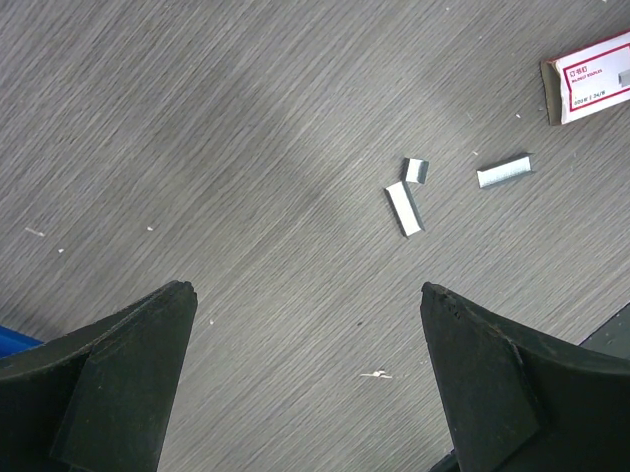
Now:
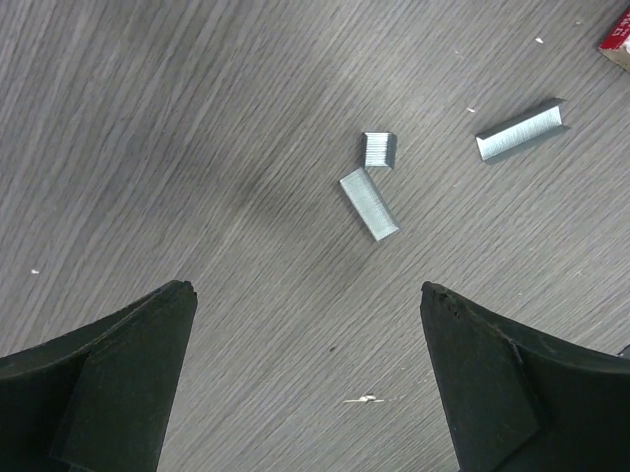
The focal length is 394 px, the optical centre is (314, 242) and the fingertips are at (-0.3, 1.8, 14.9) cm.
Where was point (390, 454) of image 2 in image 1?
[390, 433]
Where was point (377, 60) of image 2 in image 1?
[420, 113]
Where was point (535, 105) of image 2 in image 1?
[515, 155]
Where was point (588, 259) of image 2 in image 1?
[547, 271]
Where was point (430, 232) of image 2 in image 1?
[442, 235]
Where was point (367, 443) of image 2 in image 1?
[373, 419]
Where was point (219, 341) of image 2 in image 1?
[274, 306]
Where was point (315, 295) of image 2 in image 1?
[354, 275]
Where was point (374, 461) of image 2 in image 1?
[376, 439]
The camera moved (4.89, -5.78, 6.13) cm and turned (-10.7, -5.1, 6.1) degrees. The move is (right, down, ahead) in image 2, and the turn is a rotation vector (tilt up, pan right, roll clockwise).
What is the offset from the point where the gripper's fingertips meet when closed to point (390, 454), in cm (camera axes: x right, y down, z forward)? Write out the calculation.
Same point in image 1: (390, 433)
Lens distortion: small
Without the rotation = (390, 433) rotated by (10.7, 5.1, -6.1) degrees = (436, 342)
Disparity in y = 342 - 454 = -112 px
Pixels from centre = 342 - 242 = 100 px
Depth = (focal length · move down - pixels from centre · move ahead) / disparity = (394 · (-5.78) - 100 · 6.13) / (-112) = (-2277.32 - 613) / (-112) = -2890.32 / (-112) = 25.8 cm
Right of the camera ≈ 5.0 cm
Down from the camera ≈ 14.1 cm
From the fingertips = (right, down, depth) - fingertips = (5.0, 14.1, 25.8) - (-0.3, 1.8, 14.9) = (5.3, 12.3, 10.9) cm
If I closed now, would that point be between the fingertips? no
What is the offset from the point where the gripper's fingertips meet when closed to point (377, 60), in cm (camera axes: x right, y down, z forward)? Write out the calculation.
Same point in image 1: (420, 113)
Lens distortion: small
Without the rotation = (420, 113) rotated by (10.7, 5.1, -6.1) degrees = (450, 6)
Disparity in x = 450 - 377 = 73 px
Pixels from centre = 450 - 314 = 136 px
Depth = (focal length · move right - pixels from centre · move ahead) / disparity = (394 · 4.89 - 136 · 6.13) / 73 = (1926.66 - 833.68) / 73 = 1092.98 / 73 = 15.0 cm
Right of the camera = (x - centre x) · depth / focal length = (377 - 314) · 15.0 / 394 = 2.4 cm
Down from the camera = (y - centre y) · depth / focal length = (60 - 242) · 15.0 / 394 = -6.9 cm
From the fingertips = (right, down, depth) - fingertips = (2.4, -6.9, 15.0) - (-0.3, 1.8, 14.9) = (2.7, -8.7, 0.1) cm
If I closed now, would that point be between the fingertips? no
